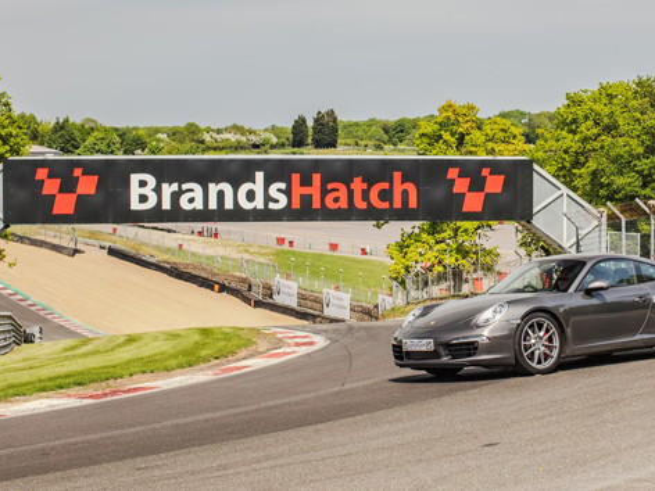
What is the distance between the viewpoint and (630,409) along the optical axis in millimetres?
8426

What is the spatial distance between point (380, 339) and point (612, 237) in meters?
12.5

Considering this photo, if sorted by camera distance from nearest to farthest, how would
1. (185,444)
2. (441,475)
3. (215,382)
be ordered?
(441,475)
(185,444)
(215,382)

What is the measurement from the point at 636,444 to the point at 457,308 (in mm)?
4314

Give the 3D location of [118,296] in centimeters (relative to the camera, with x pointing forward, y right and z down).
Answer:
(5912, -1217, 295)

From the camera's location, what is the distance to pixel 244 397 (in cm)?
1139

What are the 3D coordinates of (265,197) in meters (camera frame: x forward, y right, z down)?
(32.14, -1.96, -1.52)

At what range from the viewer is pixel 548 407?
8835 millimetres

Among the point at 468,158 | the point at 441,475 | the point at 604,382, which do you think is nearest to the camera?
the point at 441,475

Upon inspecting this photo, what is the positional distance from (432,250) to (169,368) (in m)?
41.7

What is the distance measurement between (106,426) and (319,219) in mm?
22166

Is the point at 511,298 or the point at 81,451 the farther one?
the point at 511,298

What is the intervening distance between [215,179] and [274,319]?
76.8ft

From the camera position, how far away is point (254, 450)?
307 inches

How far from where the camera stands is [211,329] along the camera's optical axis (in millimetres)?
25962

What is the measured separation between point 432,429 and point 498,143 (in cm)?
5278

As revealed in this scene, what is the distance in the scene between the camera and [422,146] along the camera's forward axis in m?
61.4

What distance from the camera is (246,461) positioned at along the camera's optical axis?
7.37 meters

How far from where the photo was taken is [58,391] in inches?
550

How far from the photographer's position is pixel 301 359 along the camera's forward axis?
54.7ft

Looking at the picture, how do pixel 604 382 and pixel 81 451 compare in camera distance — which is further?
pixel 604 382

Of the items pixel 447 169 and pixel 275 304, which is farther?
pixel 275 304

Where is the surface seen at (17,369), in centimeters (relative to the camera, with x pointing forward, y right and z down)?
(1712, -522, 209)
